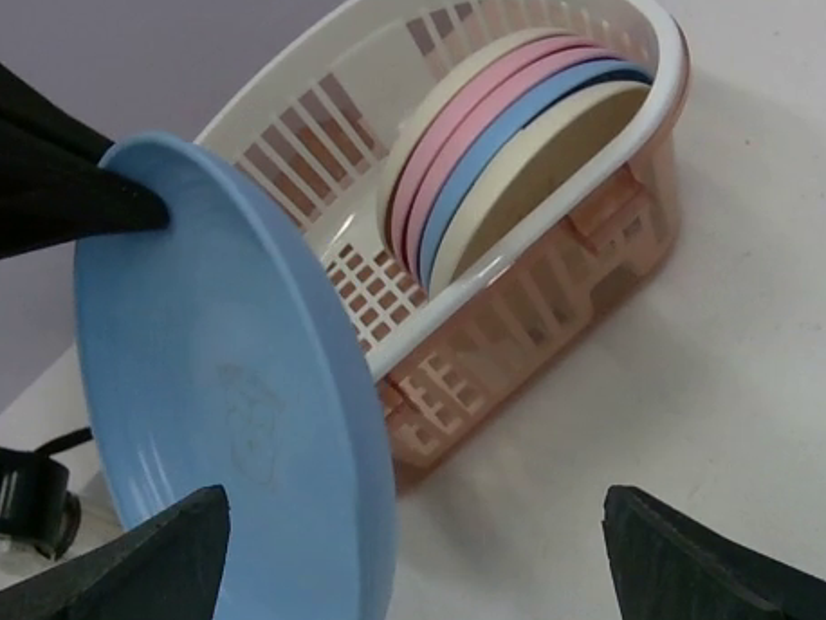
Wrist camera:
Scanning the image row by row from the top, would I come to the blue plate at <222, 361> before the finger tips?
Yes.
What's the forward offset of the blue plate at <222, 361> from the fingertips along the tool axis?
For the fingertips to be even with the blue plate at <222, 361>, the arm must advance 102 mm.
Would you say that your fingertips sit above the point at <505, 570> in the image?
Yes.
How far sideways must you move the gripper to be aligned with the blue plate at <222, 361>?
To be in line with the blue plate at <222, 361>, the fingertips should slide 71 mm to the left.
